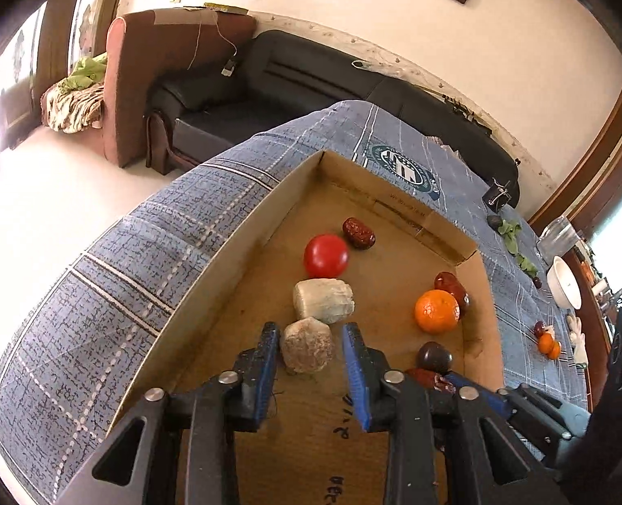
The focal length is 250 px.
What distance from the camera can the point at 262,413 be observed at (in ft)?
0.215

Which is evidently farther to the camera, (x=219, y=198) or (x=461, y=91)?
(x=461, y=91)

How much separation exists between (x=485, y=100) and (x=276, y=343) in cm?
170.5

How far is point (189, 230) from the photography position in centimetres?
15.3

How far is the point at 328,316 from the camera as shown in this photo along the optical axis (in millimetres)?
132

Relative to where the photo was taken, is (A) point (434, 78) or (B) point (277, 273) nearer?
(B) point (277, 273)

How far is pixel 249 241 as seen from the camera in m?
0.146

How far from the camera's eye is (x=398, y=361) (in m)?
0.150

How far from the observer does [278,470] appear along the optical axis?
8.5 cm

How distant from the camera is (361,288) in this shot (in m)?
0.178

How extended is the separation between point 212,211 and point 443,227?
0.222 meters

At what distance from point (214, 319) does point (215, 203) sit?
9.2cm

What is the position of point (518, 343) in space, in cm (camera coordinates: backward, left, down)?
(-22.8, -27.4, 11.6)

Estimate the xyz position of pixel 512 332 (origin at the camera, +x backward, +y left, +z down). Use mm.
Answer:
(-237, -265, 101)

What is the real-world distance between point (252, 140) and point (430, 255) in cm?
23.7

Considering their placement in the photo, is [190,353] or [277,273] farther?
[277,273]

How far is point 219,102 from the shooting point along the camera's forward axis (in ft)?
3.484
